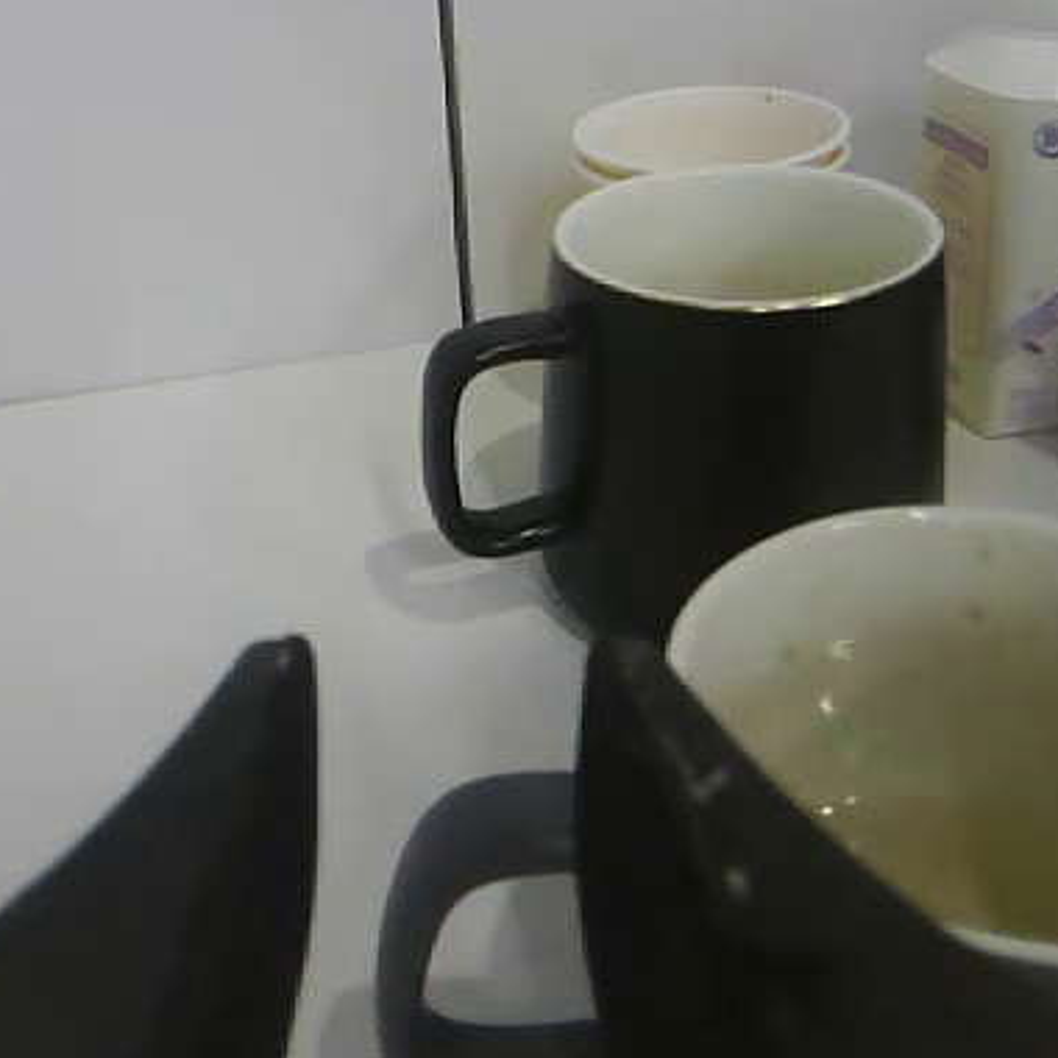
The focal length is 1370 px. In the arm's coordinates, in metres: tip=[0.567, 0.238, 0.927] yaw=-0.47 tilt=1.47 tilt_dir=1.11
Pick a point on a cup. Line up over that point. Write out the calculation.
Cup: pixel (967, 753)
Where the gripper would land: below the image
Gap right in the image: about 0.075 m
Gap up in the image: about 0.065 m
Image right, in the arm's axes = (cos(yaw), sin(yaw)) = (cos(-0.47), sin(-0.47)) = (0.892, -0.453)
Image up, in the arm's axes = (-sin(yaw), cos(yaw)) = (0.453, 0.892)
Move = gap right * image right + gap up * image up = 0.075 * (0.892, -0.453) + 0.065 * (0.453, 0.892) = (0.096, 0.024) m
Target = tip + move = (0.567, 0.238) + (0.096, 0.024) = (0.663, 0.262) m
Distance to move = sqrt(0.096^2 + 0.024^2) = 0.099 m
Already lined up (within 0.02 m)? 0.099 >= 0.02, so no
